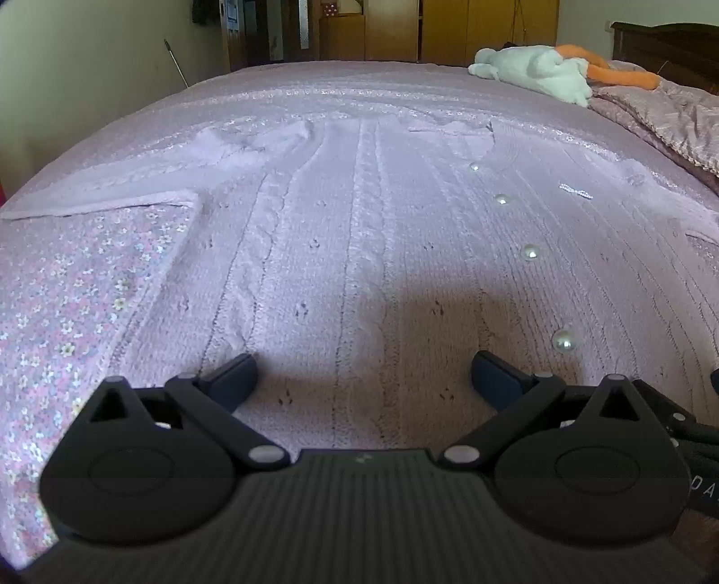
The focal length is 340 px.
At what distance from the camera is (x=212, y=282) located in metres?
0.18

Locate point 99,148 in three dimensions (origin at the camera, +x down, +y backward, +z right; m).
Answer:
(-0.237, -0.434, -0.480)

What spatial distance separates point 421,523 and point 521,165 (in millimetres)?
358

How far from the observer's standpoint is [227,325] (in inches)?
6.14

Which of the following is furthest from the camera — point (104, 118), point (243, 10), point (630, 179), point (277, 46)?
point (277, 46)

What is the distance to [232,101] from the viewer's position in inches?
22.04

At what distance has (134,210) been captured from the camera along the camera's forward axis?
9.84 inches

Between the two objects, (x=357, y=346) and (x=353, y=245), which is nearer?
(x=357, y=346)

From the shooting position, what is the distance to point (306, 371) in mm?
139

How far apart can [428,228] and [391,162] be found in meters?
0.11

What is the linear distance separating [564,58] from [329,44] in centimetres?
227.8

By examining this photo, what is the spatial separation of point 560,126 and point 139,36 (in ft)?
8.05

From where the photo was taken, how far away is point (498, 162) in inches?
12.55

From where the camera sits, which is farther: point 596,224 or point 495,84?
point 495,84

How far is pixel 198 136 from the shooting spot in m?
0.35

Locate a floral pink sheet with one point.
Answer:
[67,314]

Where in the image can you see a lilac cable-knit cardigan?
(359,234)

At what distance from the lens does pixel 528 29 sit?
1935 millimetres

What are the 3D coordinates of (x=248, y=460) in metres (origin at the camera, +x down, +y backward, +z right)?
(0.035, -0.055, -0.022)
